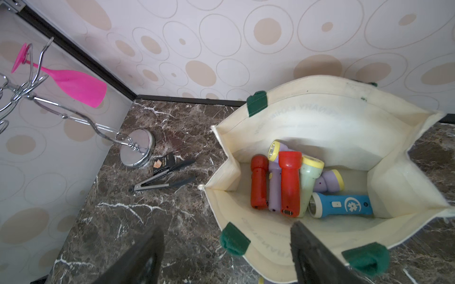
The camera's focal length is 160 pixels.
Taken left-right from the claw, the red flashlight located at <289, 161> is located 12.3cm right.
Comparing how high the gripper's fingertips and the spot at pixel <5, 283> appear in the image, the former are higher.
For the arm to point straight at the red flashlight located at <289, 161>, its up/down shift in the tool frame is 8.6cm down.
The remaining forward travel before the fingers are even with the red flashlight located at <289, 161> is 20.3cm.
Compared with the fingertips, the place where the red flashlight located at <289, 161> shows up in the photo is higher.
